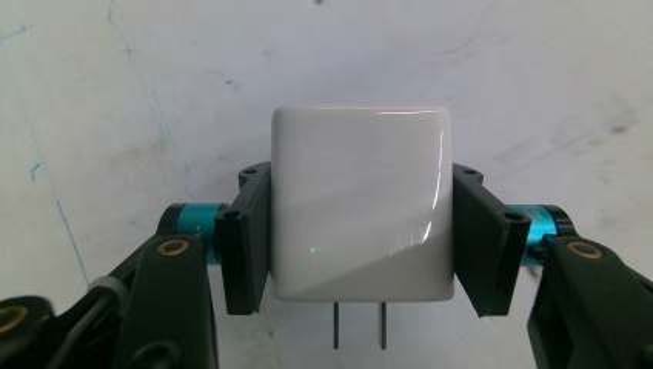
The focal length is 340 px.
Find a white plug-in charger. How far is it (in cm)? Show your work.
Location: (361, 159)
Edges: (271, 204), (452, 204)
Size in the image = 452 - 271 = 181 px
Physical size ≈ 4.9 cm
Depth = focal length * physical size / size in the image = 340 * 4.9 / 181 = 9.2 cm
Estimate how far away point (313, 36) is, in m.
0.16
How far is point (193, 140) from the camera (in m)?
0.15
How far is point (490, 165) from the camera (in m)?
0.15
